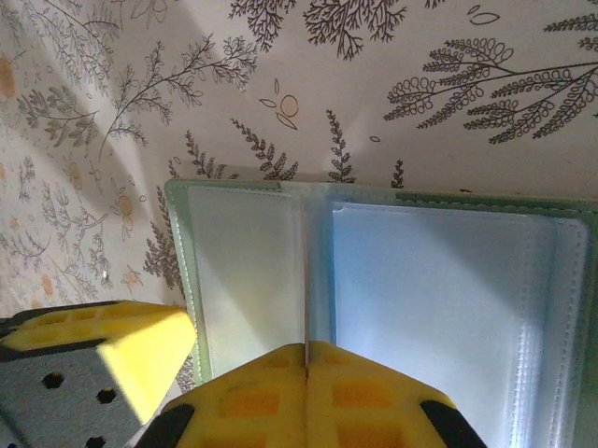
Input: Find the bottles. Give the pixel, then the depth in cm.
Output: Not visible.
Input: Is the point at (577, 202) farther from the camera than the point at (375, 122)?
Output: No.
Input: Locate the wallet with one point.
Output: (421, 299)
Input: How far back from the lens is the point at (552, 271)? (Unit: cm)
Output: ~9 cm.
